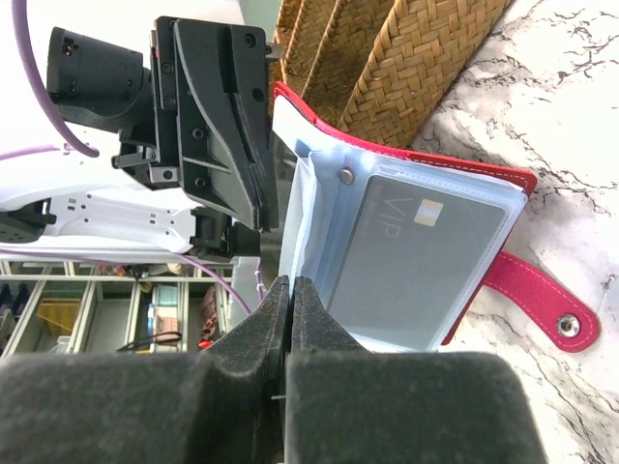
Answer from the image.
the wicker basket near (372, 63) L/R of the fingertips	right
axial distance tip to the grey credit card near (420, 242) (millimetres)	12
fingertip advance needed to reach the wicker basket near (372, 63) (millimetres)	131
